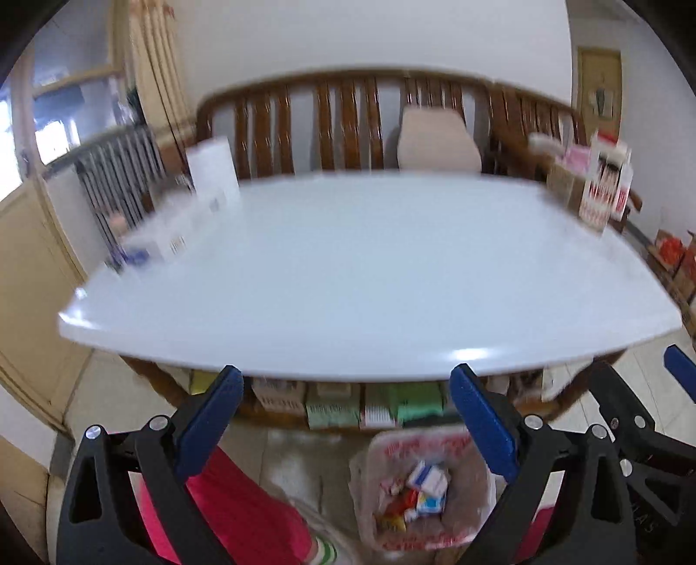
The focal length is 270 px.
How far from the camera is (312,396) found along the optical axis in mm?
471

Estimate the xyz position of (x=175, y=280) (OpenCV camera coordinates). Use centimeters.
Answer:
(-22.6, -1.5, 30.4)

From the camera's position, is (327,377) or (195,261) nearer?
(327,377)

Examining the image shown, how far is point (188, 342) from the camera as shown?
23.0 cm

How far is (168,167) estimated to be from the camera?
1019mm

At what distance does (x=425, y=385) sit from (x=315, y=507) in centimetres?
40.8

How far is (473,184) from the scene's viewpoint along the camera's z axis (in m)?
0.490

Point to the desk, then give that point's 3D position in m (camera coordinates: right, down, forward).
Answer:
[370, 270], at (0.027, -0.024, 0.291)

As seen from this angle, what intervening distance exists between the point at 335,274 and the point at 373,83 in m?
1.313

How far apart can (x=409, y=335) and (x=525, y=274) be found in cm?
17.8

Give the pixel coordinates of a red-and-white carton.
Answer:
(607, 186)

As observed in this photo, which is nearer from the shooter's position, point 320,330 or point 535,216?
point 320,330

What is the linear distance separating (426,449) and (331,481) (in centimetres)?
26.7

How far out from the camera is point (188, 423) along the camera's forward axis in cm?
6.6

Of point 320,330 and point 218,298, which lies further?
point 218,298

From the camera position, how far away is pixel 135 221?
90.3 cm

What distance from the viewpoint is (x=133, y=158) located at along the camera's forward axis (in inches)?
31.63

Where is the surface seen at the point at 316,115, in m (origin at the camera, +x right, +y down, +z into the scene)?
(-0.156, -0.948, 1.198)

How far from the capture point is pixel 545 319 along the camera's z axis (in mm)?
217
